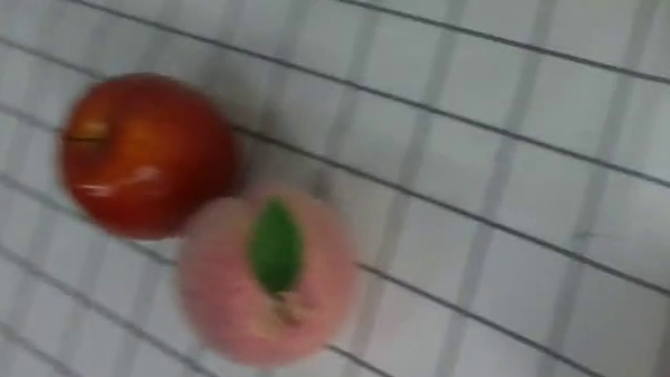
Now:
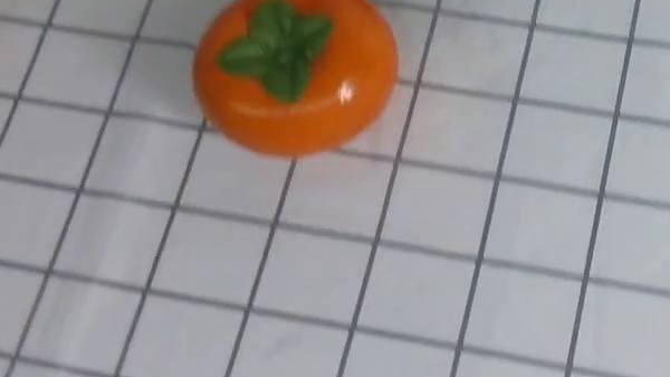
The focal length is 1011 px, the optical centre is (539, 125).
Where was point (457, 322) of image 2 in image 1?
out of view
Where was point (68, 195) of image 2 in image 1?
out of view
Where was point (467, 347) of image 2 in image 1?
out of view
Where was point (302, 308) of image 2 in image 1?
out of view
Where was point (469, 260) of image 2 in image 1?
out of view
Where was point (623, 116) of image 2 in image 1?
out of view
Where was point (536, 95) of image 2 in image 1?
out of view
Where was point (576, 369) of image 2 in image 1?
out of view
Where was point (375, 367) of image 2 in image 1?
out of view
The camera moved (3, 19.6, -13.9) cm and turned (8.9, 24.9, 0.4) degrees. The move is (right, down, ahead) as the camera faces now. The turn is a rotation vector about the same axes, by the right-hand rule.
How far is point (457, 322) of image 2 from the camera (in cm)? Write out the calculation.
In image 1: out of view, so can't triangulate
Depth by eye ≈ 44.1 cm
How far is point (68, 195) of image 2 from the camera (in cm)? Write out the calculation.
In image 1: out of view, so can't triangulate
Depth by eye ≈ 47.9 cm
